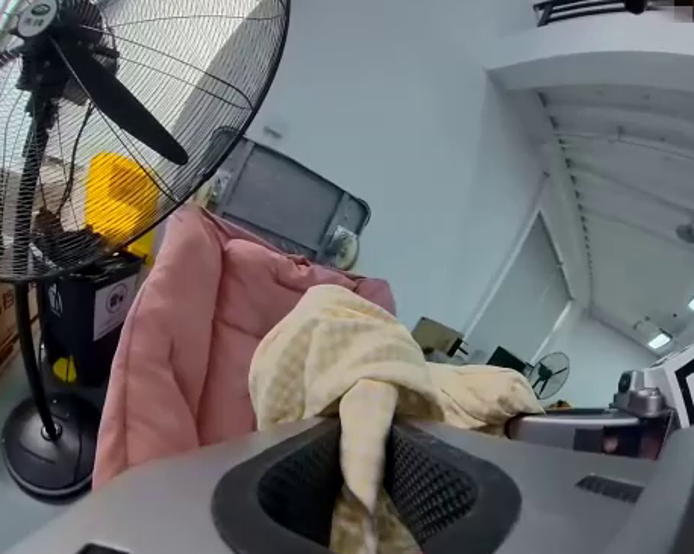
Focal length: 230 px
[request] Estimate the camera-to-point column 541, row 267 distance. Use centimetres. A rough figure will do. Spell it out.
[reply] two hundred thirty-nine centimetres
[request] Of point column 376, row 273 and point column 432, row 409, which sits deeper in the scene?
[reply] point column 376, row 273
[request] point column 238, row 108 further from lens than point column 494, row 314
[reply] no
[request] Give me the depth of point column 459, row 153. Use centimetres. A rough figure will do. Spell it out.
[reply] one hundred twenty-seven centimetres
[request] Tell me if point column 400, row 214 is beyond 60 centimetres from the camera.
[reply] yes
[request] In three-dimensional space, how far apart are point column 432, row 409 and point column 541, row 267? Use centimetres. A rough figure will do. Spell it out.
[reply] three hundred thirty-six centimetres
